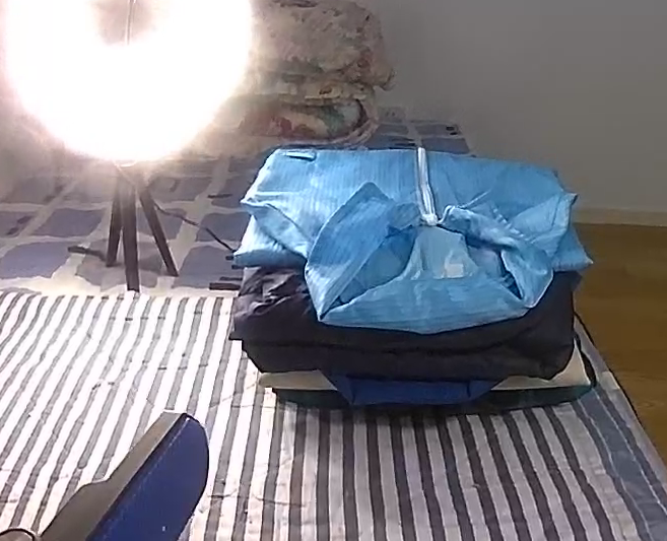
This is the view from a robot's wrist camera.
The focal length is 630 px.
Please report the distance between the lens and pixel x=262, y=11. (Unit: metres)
Approx. 1.267m.

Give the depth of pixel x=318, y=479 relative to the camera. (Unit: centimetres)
Approx. 51.3cm.

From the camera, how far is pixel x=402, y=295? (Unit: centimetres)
Approx. 47.6cm.

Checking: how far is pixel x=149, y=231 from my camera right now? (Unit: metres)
Approx. 0.879m.

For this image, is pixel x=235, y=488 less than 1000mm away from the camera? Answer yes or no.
Yes.

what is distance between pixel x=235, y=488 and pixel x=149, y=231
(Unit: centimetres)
Approx. 47.8cm.

